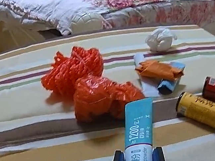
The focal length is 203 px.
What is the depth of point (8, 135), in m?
0.191
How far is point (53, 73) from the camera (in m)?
0.227
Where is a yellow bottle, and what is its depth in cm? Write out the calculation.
Location: (208, 112)
Edge pixels: (204, 125), (213, 102)
Span in the image = sqrt((213 - 204)^2 + (125 - 102)^2) = 25 px
Actual span ≈ 2.5 cm
Distance = focal length * actual span / span in the image = 203 * 2.5 / 25 = 20.3 cm
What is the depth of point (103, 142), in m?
0.189
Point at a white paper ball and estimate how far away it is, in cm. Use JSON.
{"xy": [161, 40], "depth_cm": 31.5}
